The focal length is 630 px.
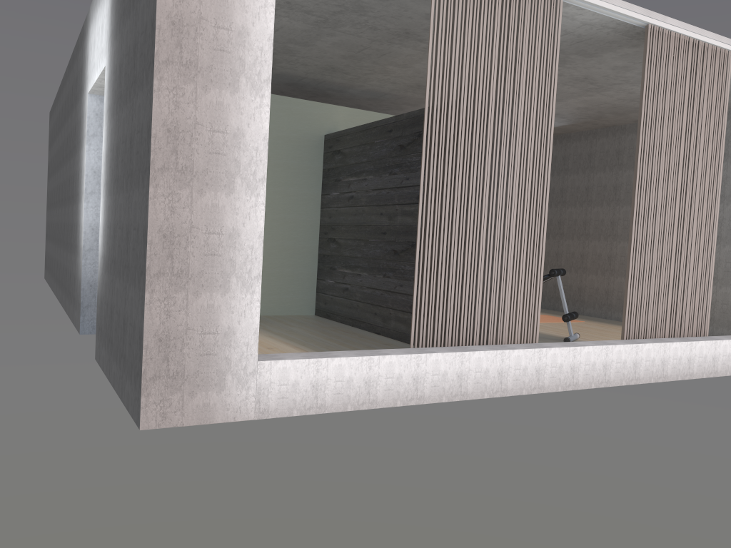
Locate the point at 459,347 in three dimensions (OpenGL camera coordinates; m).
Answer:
(0.62, -0.48, -4.15)

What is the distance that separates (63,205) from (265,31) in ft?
17.9

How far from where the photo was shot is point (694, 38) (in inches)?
204

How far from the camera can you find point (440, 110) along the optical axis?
4.04 m

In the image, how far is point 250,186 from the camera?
3213 mm

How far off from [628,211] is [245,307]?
23.3 feet

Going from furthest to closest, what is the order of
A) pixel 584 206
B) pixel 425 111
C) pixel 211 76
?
pixel 584 206
pixel 425 111
pixel 211 76

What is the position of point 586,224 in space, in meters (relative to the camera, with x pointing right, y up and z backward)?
(3.30, 0.74, -9.45)

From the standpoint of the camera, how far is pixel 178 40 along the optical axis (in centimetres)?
299

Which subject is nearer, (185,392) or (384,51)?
(185,392)

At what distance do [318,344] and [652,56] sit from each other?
11.7ft

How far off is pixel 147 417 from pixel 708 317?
4.79 m

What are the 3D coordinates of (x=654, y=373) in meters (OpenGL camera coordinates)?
(2.25, -0.77, -4.92)

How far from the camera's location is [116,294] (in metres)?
3.77

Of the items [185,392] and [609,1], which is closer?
[185,392]

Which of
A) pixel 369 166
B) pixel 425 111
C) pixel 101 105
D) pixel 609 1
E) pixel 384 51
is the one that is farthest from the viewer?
pixel 369 166

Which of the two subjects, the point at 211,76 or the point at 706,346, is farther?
the point at 706,346

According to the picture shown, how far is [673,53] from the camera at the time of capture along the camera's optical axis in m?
5.09

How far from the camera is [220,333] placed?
10.5 feet

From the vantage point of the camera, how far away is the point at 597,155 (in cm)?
930

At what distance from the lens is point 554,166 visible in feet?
32.9

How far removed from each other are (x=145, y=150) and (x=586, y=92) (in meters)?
5.71

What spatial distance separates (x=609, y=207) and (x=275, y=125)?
4965mm
